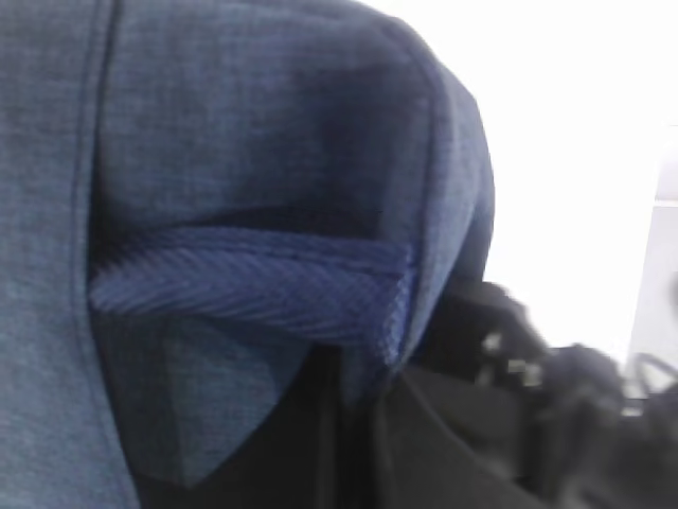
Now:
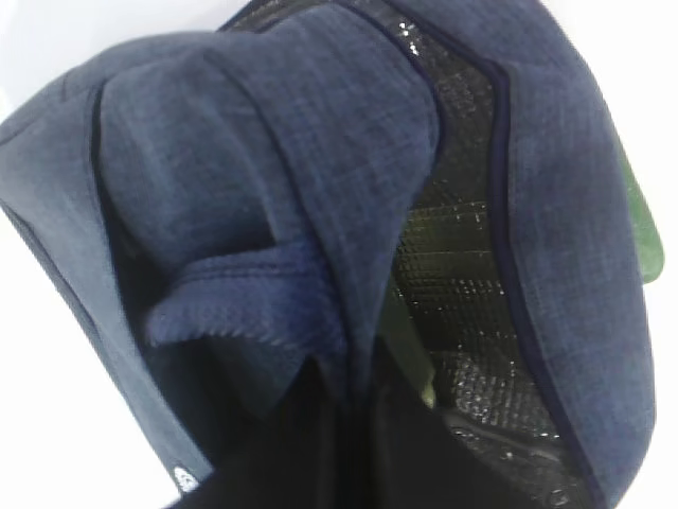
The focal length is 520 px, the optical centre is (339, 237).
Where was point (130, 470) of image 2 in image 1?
out of view
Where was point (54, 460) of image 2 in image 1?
out of view
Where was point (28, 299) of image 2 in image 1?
out of view
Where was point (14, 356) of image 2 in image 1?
out of view
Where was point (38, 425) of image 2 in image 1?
out of view
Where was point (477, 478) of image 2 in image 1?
on the gripper
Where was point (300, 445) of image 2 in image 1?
on the gripper
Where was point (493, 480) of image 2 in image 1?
on the gripper
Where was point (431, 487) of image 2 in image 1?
on the gripper
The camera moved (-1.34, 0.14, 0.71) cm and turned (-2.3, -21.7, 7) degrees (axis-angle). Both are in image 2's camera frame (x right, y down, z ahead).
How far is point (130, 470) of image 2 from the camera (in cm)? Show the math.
Match in image 1: out of view, so can't triangulate
Depth by eye ≈ 30.1 cm
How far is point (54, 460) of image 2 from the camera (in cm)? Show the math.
Match in image 1: out of view, so can't triangulate
Depth by eye ≈ 29.0 cm
